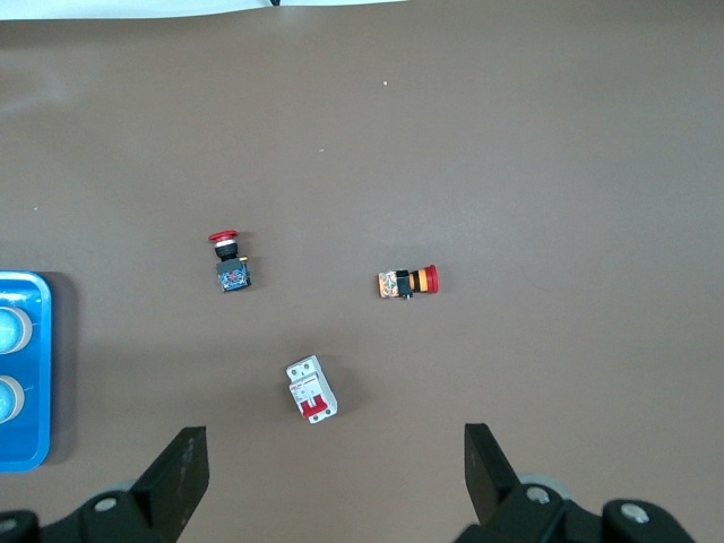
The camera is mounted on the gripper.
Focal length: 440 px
Camera-to-white circuit breaker at [310, 389] range?
(A) 53.5 centimetres
(B) 110.9 centimetres
Answer:
A
how far left-right is the white circuit breaker at [310, 389] relative to the hand
(A) 5.2 centimetres to the left
(B) 5.2 centimetres to the right
Answer:
A
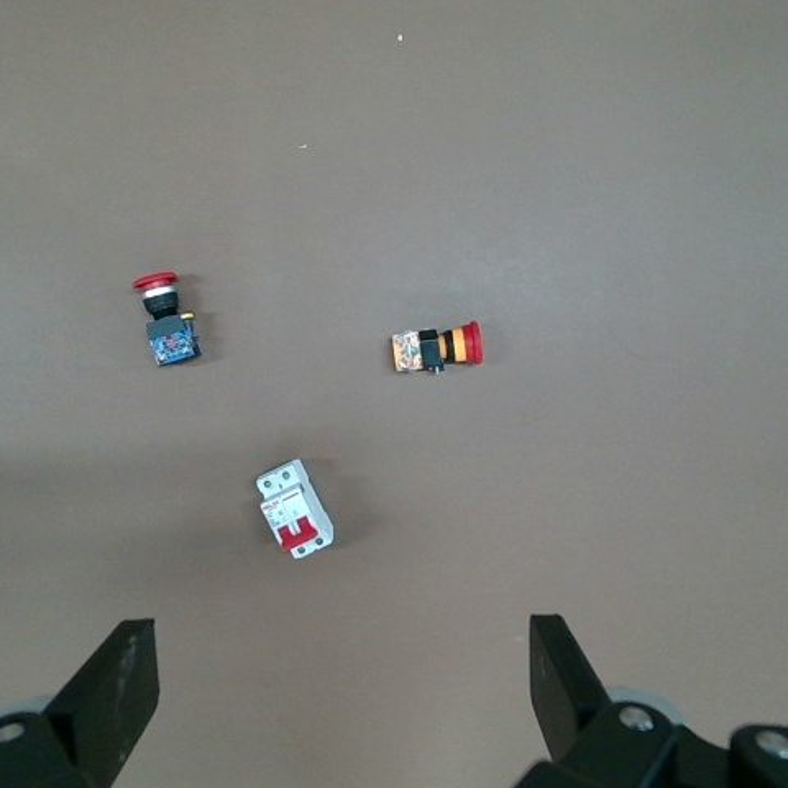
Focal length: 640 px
Camera-to-white circuit breaker at [294, 513] range?
(A) 101.9 centimetres
(B) 52.3 centimetres
(C) 26.8 centimetres
(D) 198.5 centimetres
Answer:
B
how far left-right is the white circuit breaker at [294, 513] relative to the hand
(A) 5.9 centimetres to the right
(B) 5.9 centimetres to the left
Answer:
B
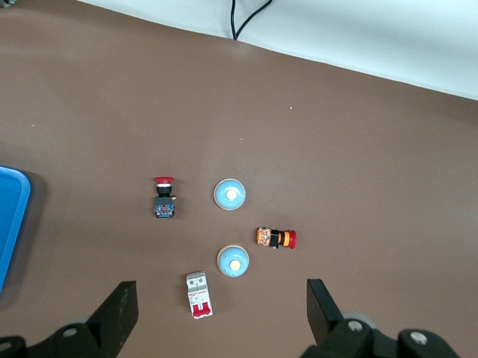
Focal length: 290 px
Camera-to-white circuit breaker at [198, 292] range?
(A) 154.6 centimetres
(B) 265.6 centimetres
(C) 90.0 centimetres
(D) 52.4 centimetres
Answer:
D
how far left-right is the white circuit breaker at [198, 292] relative to the hand
(A) 6.3 centimetres to the left
(B) 6.3 centimetres to the right
Answer:
A
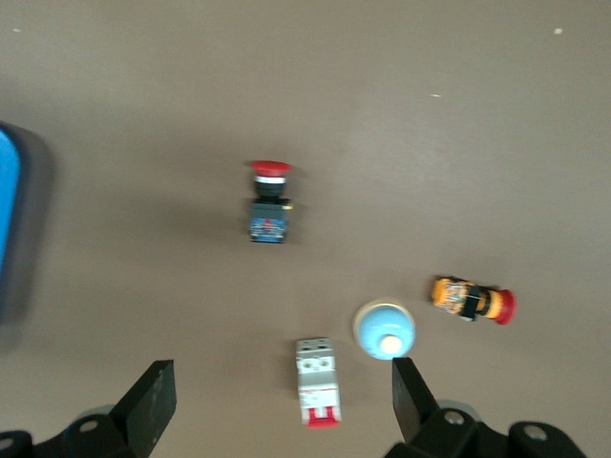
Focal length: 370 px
Camera-to-white circuit breaker at [319, 390] range?
(A) 75.8 centimetres
(B) 36.2 centimetres
Answer:
B
how far left-right is the white circuit breaker at [319, 390] relative to the hand
(A) 2.4 centimetres to the left
(B) 2.4 centimetres to the right
Answer:
B
